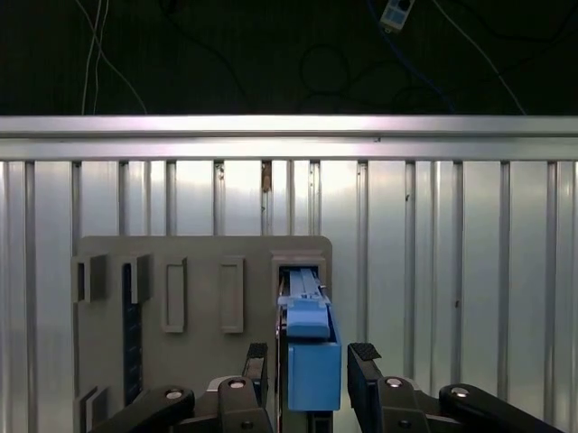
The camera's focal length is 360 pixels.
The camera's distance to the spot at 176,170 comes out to 29.9 centimeters.
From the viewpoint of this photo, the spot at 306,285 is 20.2 centimeters away.
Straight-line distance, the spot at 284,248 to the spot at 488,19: 124.1 centimeters.
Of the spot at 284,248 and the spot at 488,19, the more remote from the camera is the spot at 488,19.
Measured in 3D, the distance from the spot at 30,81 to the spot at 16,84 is 4.4 centimeters.
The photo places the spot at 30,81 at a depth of 113.2 centimeters.
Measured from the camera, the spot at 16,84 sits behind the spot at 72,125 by 83.5 centimeters.
